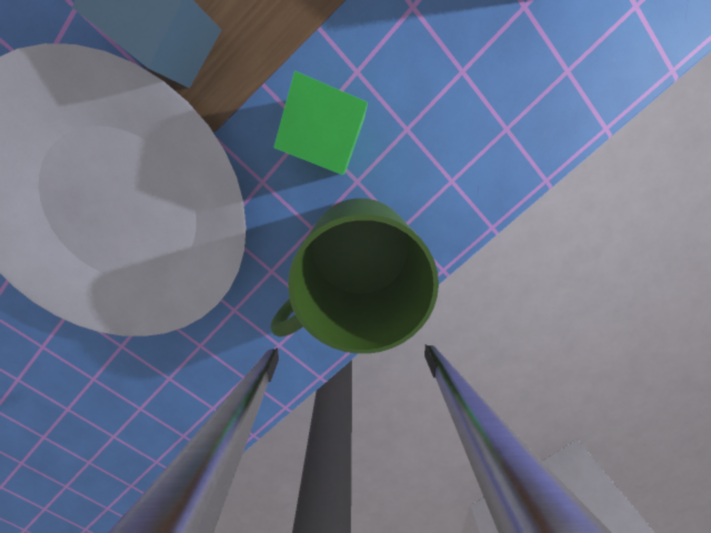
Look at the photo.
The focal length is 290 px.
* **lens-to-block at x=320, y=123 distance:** 17.0cm
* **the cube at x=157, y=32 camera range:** 16.5cm
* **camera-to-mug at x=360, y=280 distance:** 26.0cm
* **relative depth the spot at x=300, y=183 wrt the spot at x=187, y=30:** 6.0cm
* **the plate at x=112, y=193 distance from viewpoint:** 23.4cm
